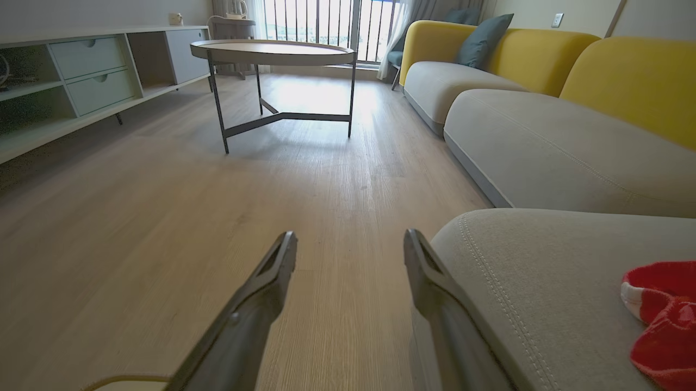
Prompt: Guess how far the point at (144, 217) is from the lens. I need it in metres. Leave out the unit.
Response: 0.89

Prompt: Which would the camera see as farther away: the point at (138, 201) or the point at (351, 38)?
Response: point at (351, 38)

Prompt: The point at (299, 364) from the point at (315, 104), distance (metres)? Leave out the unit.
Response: 1.95

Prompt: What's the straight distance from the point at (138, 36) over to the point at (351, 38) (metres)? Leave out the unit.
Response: 2.25

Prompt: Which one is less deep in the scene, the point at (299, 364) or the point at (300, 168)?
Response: point at (299, 364)

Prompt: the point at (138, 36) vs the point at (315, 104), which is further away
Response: point at (315, 104)

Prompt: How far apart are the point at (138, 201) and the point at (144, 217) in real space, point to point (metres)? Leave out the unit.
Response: 0.12

